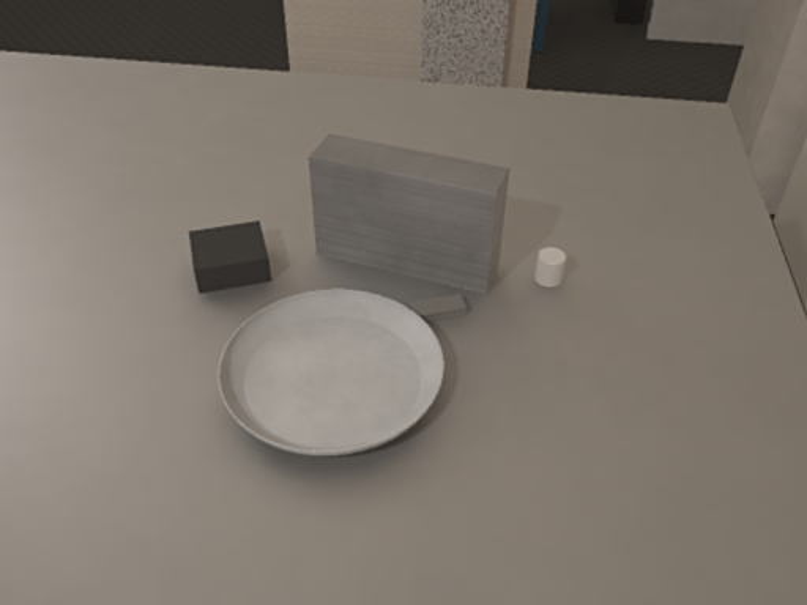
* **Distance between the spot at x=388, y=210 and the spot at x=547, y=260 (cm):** 15.4
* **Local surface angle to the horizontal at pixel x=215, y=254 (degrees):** 0
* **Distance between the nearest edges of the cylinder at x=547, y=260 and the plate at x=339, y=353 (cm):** 13.4
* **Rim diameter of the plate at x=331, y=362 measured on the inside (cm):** 17.8
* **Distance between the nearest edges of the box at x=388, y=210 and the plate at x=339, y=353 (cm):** 5.9
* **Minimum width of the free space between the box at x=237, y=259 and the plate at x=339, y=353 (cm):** 5.3
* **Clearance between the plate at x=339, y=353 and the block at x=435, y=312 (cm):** 1.0
